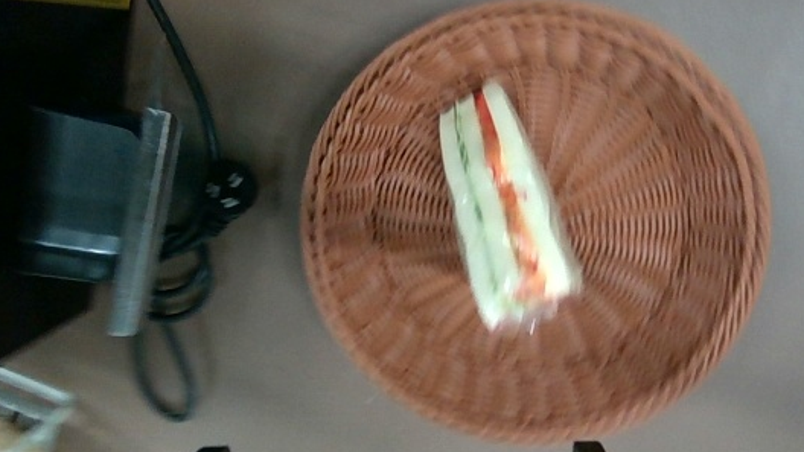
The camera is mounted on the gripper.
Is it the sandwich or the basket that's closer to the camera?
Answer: The sandwich
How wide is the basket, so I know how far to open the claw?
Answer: 290 millimeters
